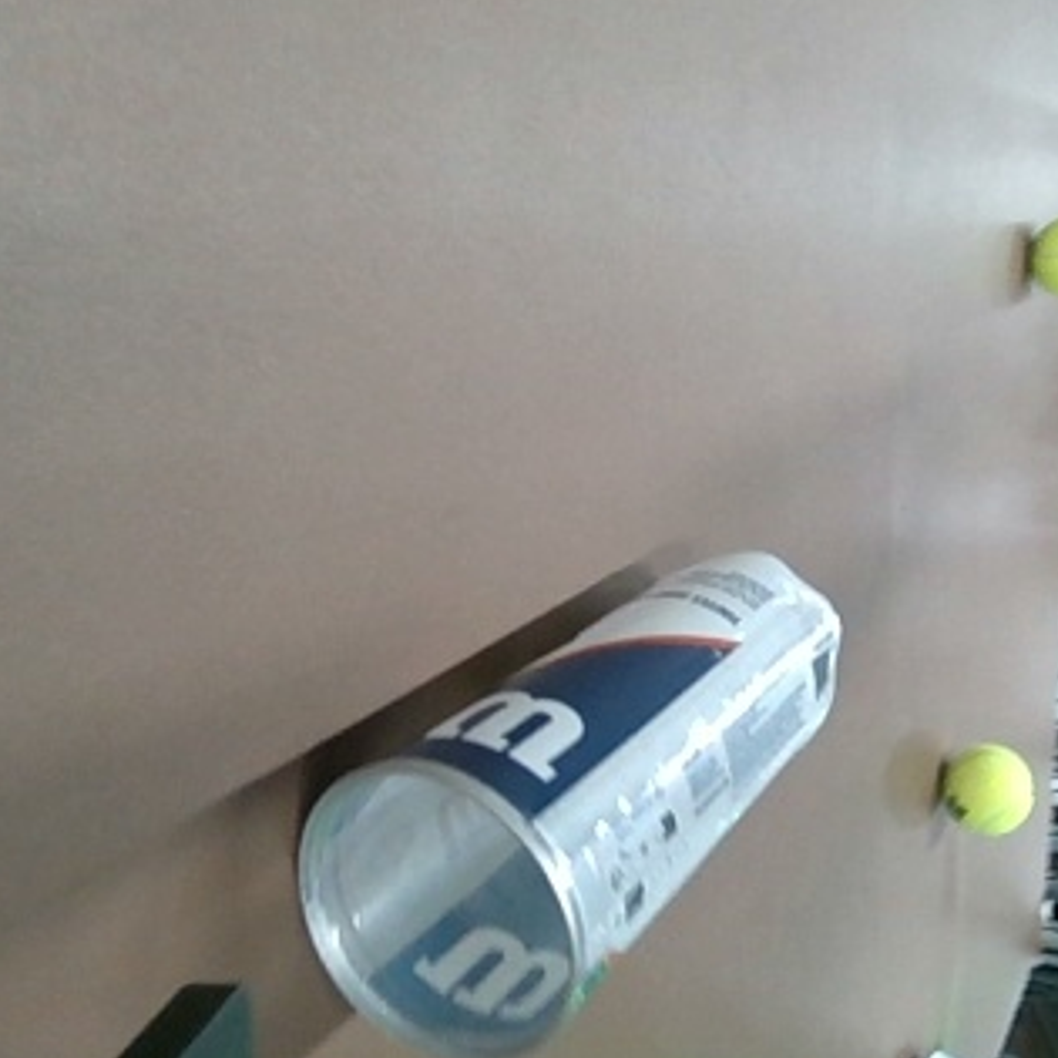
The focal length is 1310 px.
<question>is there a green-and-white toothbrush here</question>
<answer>No</answer>
